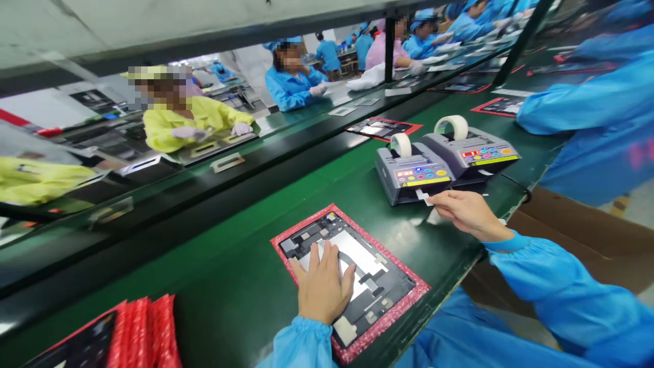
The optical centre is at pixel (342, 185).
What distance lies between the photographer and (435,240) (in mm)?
326

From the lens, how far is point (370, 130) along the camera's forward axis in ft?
2.316

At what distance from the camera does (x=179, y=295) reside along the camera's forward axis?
13.44 inches

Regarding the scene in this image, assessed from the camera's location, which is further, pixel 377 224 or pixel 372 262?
pixel 377 224

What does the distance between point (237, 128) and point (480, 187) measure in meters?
1.136

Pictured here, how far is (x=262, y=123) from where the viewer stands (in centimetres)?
447.8

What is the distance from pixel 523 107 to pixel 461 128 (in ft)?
1.351

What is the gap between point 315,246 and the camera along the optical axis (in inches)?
13.71

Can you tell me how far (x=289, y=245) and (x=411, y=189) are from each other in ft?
1.029

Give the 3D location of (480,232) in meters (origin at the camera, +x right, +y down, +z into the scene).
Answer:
(0.211, 0.096, 0.244)

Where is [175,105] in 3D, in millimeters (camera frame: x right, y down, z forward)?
(-810, -513, 781)

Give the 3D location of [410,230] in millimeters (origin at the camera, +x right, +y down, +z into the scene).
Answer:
(153, 132, 354)

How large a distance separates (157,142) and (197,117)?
1.008 feet

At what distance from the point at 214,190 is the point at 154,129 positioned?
0.807m

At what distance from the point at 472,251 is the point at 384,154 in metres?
0.305

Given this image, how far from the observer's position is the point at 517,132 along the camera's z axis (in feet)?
1.701

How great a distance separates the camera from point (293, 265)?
321 millimetres

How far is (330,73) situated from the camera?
12.097ft

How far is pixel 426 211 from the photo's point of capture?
389 mm
